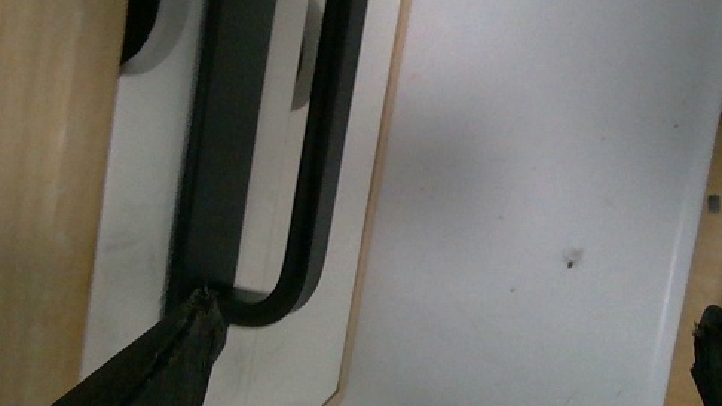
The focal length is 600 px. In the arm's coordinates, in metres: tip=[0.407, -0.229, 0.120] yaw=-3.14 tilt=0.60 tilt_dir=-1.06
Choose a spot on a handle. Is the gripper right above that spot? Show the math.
Handle: pixel (238, 79)
Spot straight below the gripper: (533, 216)
Error right in the image ~ -0.062 m
Error up in the image ~ 0.044 m
Image right, in the arm's axes = (cos(yaw), sin(yaw)) = (cos(-3.14), sin(-3.14)) = (-1.000, -0.002)
Image up, in the arm's axes = (-sin(yaw), cos(yaw)) = (0.002, -1.000)
Move = error right * image right + error up * image up = -0.062 * (-1.000, -0.002) + 0.044 * (0.002, -1.000) = (0.062, -0.044) m
Goal = tip + move = (0.407, -0.229) + (0.062, -0.044) = (0.469, -0.273) m
Distance to move = sqrt(0.062**2 + (-0.044)**2) = 0.076 m
Lined up (within 0.02 m)? 0.076 >= 0.02, so no
